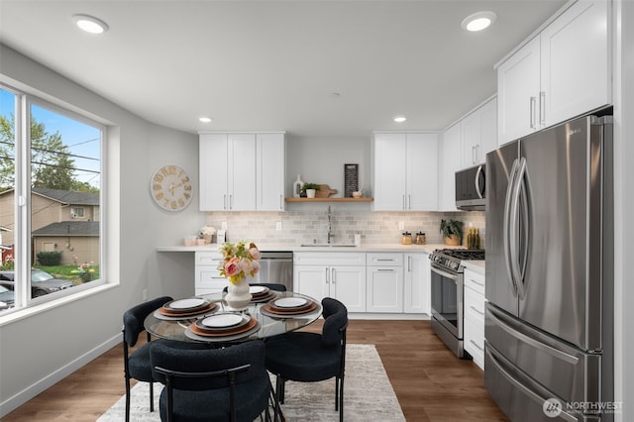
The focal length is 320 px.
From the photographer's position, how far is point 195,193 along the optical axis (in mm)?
4742

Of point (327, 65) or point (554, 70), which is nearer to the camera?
point (554, 70)

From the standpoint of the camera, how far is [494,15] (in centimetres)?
184

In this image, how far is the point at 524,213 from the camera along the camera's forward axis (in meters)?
1.91

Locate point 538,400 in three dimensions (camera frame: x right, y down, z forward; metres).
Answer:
(1.23, 1.06, 1.80)

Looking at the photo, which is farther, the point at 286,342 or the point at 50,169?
the point at 50,169

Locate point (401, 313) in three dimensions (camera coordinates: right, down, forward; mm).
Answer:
(1109, 1342, 4242)

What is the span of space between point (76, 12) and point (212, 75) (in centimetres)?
98

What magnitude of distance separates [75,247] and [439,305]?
3.80 metres

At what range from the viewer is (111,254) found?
3.51 meters

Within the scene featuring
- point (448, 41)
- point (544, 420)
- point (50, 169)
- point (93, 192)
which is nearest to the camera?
point (544, 420)

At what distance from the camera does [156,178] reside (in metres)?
4.19

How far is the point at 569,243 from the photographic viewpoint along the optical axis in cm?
161

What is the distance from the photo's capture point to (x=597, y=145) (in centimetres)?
151

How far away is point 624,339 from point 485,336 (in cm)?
104

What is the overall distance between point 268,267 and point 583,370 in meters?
3.28

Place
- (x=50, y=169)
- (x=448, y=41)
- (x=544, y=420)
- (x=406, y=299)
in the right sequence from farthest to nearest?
(x=406, y=299) → (x=50, y=169) → (x=448, y=41) → (x=544, y=420)

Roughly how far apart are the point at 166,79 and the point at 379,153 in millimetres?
2802

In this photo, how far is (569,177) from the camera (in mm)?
1620

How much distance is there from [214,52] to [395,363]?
3018 millimetres

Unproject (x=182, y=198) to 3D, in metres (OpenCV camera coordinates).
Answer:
(-1.88, -0.17, 4.55)

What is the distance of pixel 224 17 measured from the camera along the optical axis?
188 cm

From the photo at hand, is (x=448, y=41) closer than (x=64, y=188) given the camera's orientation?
Yes
